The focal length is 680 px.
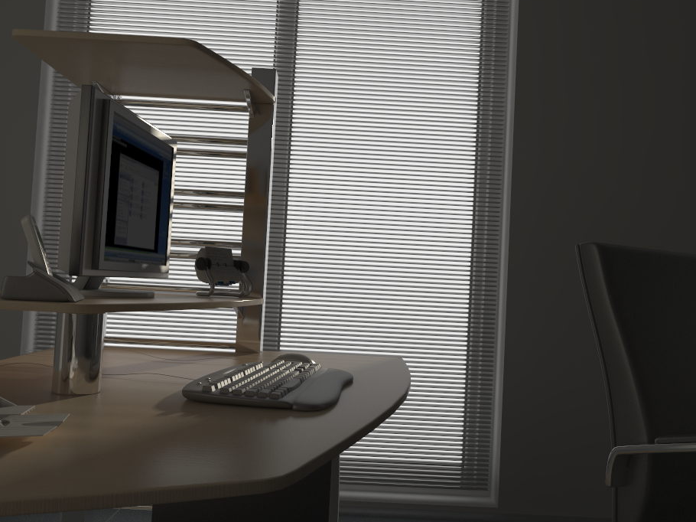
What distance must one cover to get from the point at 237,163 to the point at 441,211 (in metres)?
0.94

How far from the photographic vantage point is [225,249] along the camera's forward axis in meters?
1.90

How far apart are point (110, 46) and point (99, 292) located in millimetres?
565

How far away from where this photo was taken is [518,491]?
2819 millimetres

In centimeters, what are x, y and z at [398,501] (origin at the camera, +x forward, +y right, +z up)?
(283, 21, -100)

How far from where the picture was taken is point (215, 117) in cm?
291

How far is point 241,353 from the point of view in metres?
1.91

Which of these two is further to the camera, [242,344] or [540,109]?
[540,109]

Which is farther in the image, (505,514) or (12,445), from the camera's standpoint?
(505,514)

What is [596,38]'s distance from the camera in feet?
9.46

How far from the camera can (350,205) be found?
9.94 ft

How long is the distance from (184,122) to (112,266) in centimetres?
174

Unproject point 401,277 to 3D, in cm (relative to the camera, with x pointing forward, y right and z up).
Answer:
(290, 23, -7)

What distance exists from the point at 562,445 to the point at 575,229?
0.90 metres

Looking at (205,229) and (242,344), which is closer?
(242,344)

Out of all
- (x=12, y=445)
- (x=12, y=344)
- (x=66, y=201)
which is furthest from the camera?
(x=12, y=344)

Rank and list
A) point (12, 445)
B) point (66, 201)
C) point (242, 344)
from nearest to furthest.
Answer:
point (12, 445)
point (66, 201)
point (242, 344)

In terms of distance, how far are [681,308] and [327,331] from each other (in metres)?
1.84

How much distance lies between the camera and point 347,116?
2.94 m

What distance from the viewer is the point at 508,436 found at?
282 cm

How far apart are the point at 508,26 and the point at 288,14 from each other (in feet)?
3.22

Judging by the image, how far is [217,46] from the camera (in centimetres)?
295

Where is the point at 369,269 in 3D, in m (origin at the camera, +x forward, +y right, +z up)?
(3.02, 0.09, -0.04)
